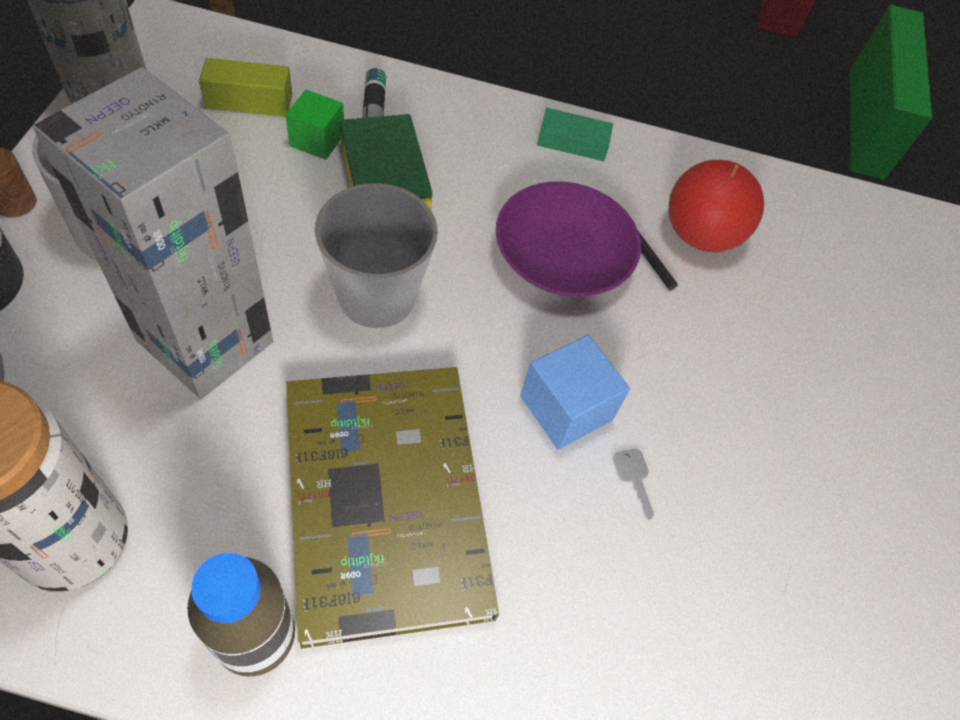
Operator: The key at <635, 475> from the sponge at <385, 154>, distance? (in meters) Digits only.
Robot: 0.319
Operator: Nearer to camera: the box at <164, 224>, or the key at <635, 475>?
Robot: box
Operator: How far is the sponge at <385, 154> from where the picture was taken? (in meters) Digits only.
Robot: 0.638
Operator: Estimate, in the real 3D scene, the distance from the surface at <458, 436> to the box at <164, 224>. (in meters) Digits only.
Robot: 0.225
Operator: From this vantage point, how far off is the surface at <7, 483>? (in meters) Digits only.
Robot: 0.352
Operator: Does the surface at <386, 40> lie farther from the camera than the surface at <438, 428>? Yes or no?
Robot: yes
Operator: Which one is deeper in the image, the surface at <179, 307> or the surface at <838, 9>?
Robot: surface at <838, 9>
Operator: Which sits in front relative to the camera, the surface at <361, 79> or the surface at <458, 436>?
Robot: surface at <458, 436>
